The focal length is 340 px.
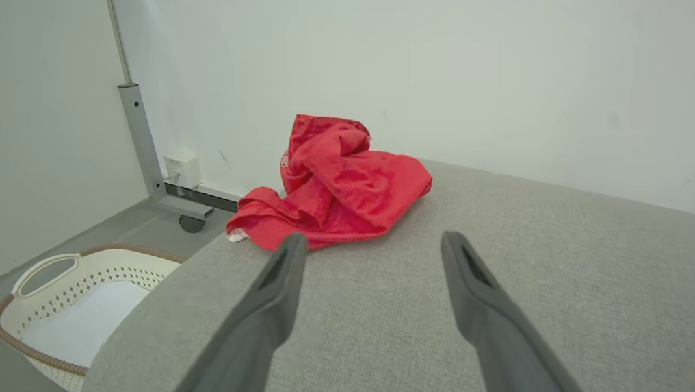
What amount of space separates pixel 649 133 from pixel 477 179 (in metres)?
0.385

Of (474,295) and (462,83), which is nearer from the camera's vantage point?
(474,295)

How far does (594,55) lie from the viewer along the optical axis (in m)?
0.546

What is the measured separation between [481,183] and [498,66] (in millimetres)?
300

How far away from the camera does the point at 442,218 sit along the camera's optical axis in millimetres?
361

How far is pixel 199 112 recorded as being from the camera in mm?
955

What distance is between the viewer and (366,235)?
30.7 cm

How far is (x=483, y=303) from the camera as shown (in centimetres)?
7.5

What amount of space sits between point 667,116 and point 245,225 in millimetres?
702

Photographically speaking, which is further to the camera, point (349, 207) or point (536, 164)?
point (536, 164)

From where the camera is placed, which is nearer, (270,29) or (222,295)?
(222,295)

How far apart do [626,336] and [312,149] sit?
289mm

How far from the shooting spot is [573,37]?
1.792ft

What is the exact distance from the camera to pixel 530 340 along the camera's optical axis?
0.064m

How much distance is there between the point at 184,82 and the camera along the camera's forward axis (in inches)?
36.62

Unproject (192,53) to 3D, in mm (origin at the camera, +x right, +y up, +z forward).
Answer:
(-398, 367, 879)

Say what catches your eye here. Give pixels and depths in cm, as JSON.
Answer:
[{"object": "garment", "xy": [336, 184], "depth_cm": 30.7}]

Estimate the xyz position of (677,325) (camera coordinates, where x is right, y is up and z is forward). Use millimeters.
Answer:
(252, -99, 238)
